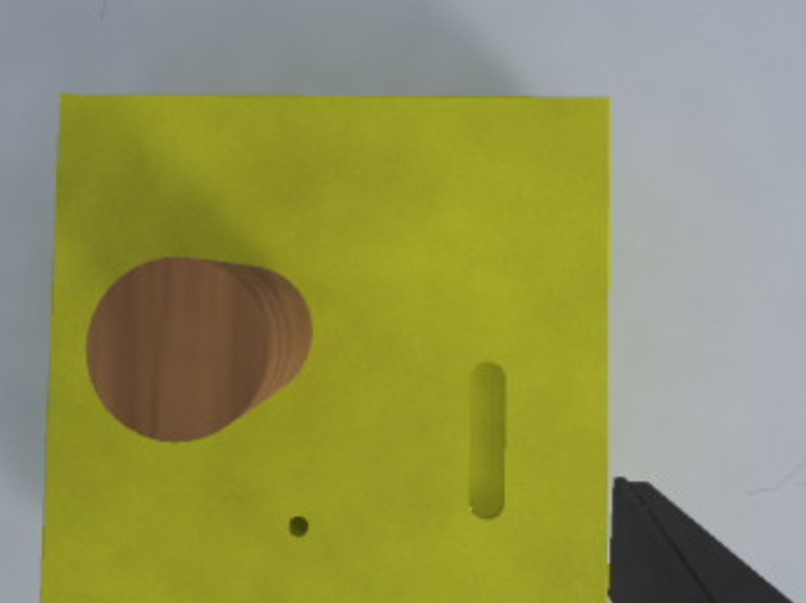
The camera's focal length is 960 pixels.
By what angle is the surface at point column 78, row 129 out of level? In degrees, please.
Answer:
0
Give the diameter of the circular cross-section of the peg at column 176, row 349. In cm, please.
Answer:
3.2
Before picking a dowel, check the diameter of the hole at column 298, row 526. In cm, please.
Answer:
0.5
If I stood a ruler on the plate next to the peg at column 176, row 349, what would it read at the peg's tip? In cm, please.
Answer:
6.5
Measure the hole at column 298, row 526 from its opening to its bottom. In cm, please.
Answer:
0.6
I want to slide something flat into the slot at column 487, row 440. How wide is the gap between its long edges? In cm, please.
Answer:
0.8
